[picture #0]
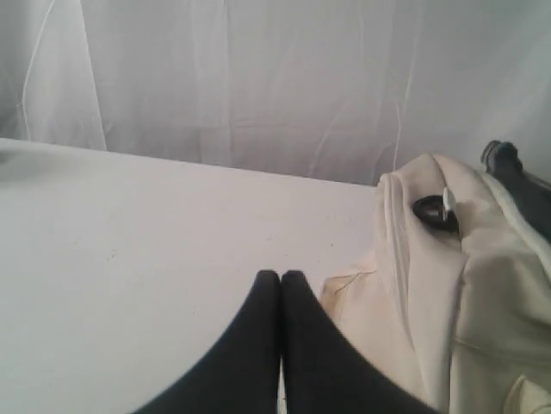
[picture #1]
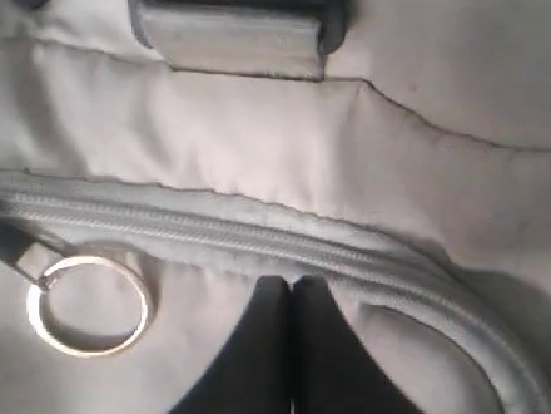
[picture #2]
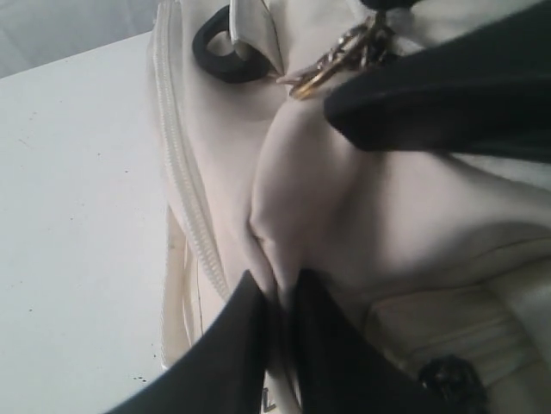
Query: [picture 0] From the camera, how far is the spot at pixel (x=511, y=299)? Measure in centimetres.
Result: About 22.6 centimeters
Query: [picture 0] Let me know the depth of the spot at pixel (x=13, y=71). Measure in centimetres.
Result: About 83.4 centimeters
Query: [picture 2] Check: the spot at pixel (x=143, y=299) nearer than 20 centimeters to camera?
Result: No
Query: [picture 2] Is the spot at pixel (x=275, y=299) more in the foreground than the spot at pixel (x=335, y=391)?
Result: No
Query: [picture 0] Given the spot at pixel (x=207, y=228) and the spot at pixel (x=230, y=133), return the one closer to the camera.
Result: The spot at pixel (x=207, y=228)
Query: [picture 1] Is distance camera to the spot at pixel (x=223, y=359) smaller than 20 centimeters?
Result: Yes
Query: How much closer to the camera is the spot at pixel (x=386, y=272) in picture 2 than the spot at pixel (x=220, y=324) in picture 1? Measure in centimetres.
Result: 5.4 centimeters
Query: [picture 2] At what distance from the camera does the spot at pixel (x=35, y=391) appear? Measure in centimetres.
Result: About 29.1 centimeters
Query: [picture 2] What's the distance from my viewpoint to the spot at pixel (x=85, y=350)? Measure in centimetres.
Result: About 30.0 centimeters
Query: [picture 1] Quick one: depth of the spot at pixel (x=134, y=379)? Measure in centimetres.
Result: About 16.6 centimeters
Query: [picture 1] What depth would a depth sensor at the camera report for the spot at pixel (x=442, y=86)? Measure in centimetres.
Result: About 13.4 centimeters
